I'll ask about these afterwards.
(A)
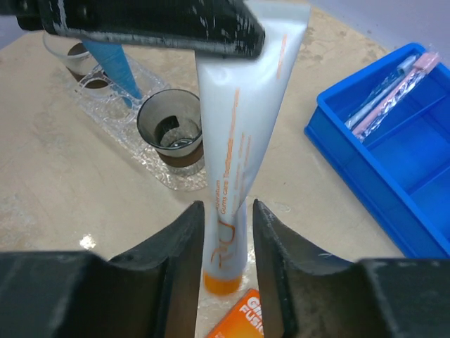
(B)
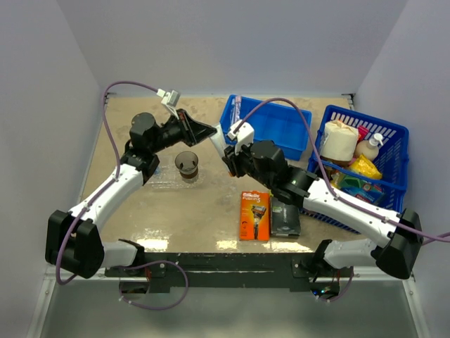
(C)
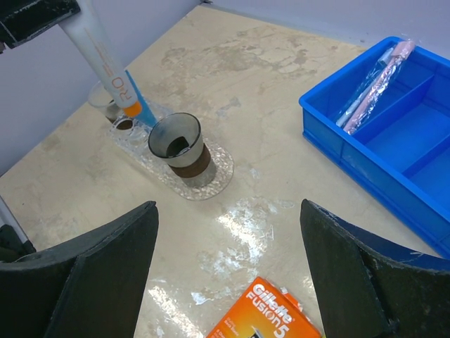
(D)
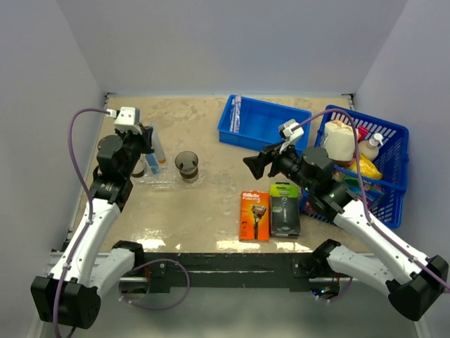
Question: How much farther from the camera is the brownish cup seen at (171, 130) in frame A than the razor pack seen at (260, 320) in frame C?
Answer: 0.056 m

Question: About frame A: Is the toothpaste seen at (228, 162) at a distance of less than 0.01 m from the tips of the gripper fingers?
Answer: No

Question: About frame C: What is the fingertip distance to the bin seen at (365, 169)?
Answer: 0.289 m

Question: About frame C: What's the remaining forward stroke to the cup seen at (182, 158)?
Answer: 0.183 m

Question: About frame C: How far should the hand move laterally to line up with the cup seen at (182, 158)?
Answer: Left: 0.068 m

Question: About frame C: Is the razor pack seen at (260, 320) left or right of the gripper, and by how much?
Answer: Right: 0.038 m

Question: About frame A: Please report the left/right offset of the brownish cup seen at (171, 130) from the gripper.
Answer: Left: 0.083 m

